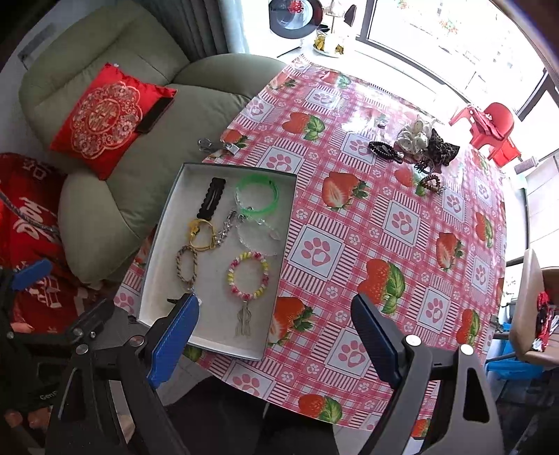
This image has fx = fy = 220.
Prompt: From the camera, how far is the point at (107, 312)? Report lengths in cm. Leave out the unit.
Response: 12.3

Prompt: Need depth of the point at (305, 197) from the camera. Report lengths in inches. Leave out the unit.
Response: 14.5

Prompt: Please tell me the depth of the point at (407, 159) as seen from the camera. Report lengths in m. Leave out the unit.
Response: 0.391

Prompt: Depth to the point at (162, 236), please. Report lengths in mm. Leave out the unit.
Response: 336

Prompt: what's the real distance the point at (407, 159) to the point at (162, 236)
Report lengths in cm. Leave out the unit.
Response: 52.2

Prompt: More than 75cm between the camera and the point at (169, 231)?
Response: No

